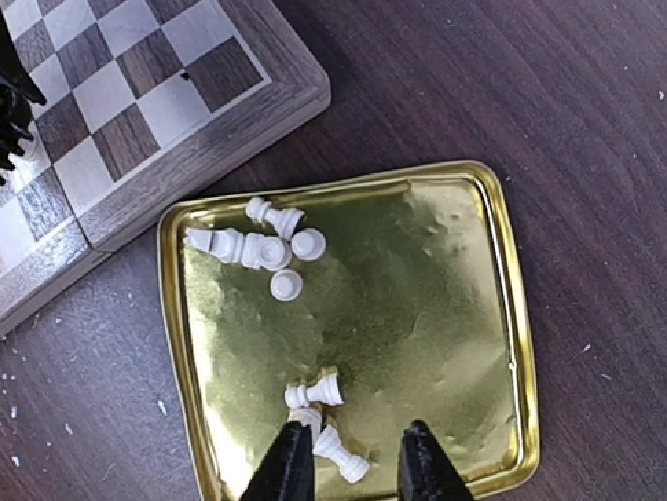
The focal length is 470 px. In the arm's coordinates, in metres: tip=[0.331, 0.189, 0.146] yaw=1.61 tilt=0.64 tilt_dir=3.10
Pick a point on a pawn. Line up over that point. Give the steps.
Pawn: pixel (323, 392)
Where the gripper would land: (339, 362)
Gap right in the image ≈ -0.009 m
Gap up in the image ≈ -0.014 m
Image right, in the arm's axes = (cos(yaw), sin(yaw)) = (cos(1.61), sin(1.61)) = (-0.039, 0.999)
Image up, in the arm's axes = (-sin(yaw), cos(yaw)) = (-0.999, -0.039)
Move = gap right × image right + gap up × image up = -0.009 × (-0.039, 0.999) + (-0.014) × (-0.999, -0.039) = (0.014, -0.008) m
Goal = tip + move = (0.331, 0.189) + (0.014, -0.008) = (0.345, 0.181) m
Distance to move = √(0.014² + (-0.008)²) = 0.016 m
Lined up already (within 0.02 m)? 0.016 < 0.02, so yes
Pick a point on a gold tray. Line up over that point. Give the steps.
Gold tray: pixel (413, 307)
Where the gripper would land: (339, 362)
Gap right in the image ≈ 0.037 m
Gap up in the image ≈ 0.027 m
Image right, in the arm's axes = (cos(yaw), sin(yaw)) = (cos(1.61), sin(1.61)) = (-0.039, 0.999)
Image up, in the arm's axes = (-sin(yaw), cos(yaw)) = (-0.999, -0.039)
Move = gap right × image right + gap up × image up = 0.037 × (-0.039, 0.999) + 0.027 × (-0.999, -0.039) = (-0.028, 0.036) m
Goal = tip + move = (0.331, 0.189) + (-0.028, 0.036) = (0.303, 0.225) m
Distance to move = √((-0.028)² + 0.036²) = 0.046 m
Lined up already (within 0.02 m)? 0.046 ≥ 0.02, so no
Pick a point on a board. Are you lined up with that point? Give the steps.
Board: pixel (171, 70)
Where the gripper would land: (339, 362)
Gap right in the image ≈ -0.084 m
Gap up in the image ≈ 0.142 m
Image right, in the arm's axes = (cos(yaw), sin(yaw)) = (cos(1.61), sin(1.61)) = (-0.039, 0.999)
Image up, in the arm's axes = (-sin(yaw), cos(yaw)) = (-0.999, -0.039)
Move = gap right × image right + gap up × image up = -0.084 × (-0.039, 0.999) + 0.142 × (-0.999, -0.039) = (-0.139, -0.089) m
Goal = tip + move = (0.331, 0.189) + (-0.139, -0.089) = (0.192, 0.100) m
Distance to move = √((-0.139)² + (-0.089)²) = 0.165 m
Lined up (within 0.02 m)? 0.165 ≥ 0.02, so no
